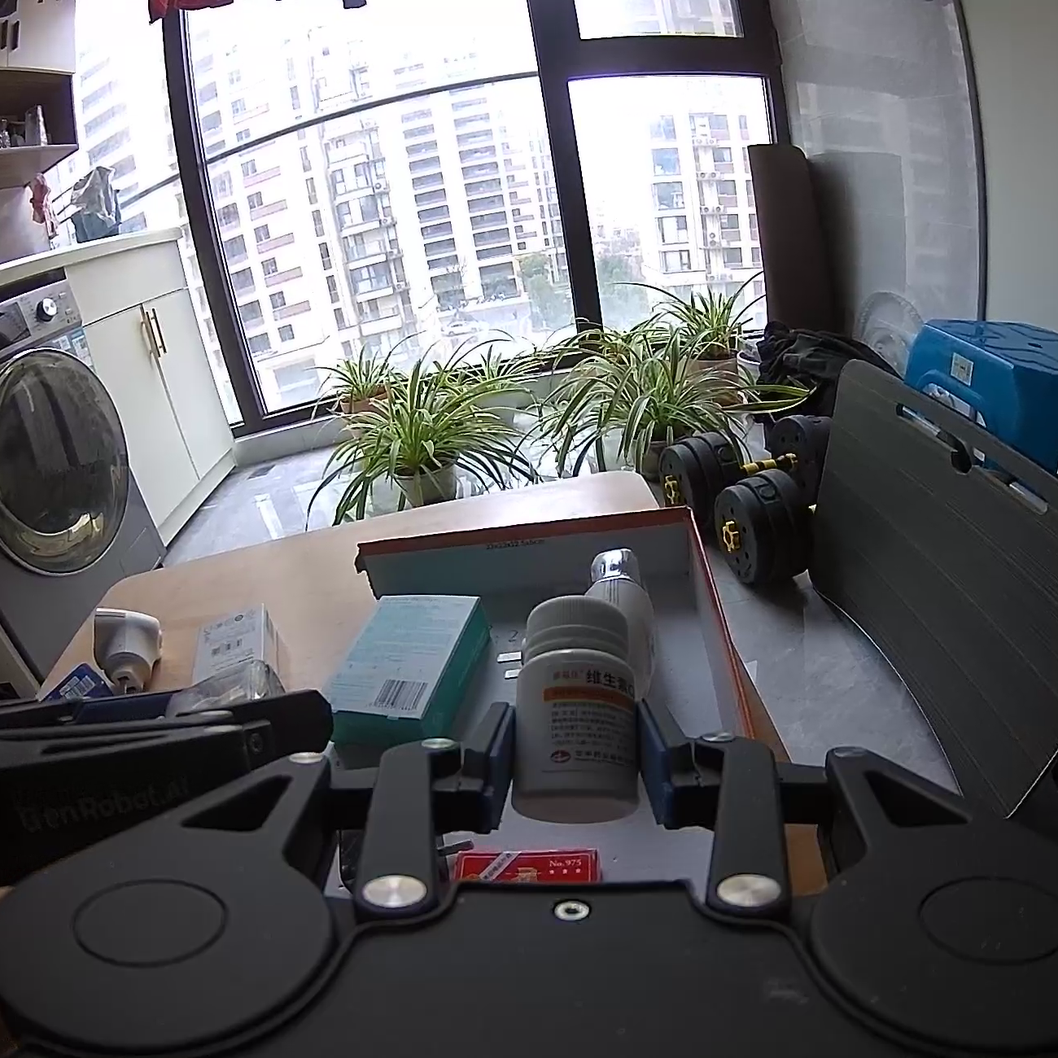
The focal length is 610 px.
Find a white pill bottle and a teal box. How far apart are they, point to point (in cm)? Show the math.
White pill bottle: pixel (574, 714), depth ≈ 12.7 cm
Teal box: pixel (398, 688), depth ≈ 29.7 cm
Gap across the image ≈ 9.4 cm
Depth gap = 29.7 − 12.7 = 17.0 cm
Distance = √(gap across the image² + depth gap²) = √(9.4² + 17.0²) = 19.4 cm
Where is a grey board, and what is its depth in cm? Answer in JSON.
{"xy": [1004, 608], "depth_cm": 52.1}
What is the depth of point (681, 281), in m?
1.757
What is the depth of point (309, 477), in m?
1.693
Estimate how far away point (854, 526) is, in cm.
81.5
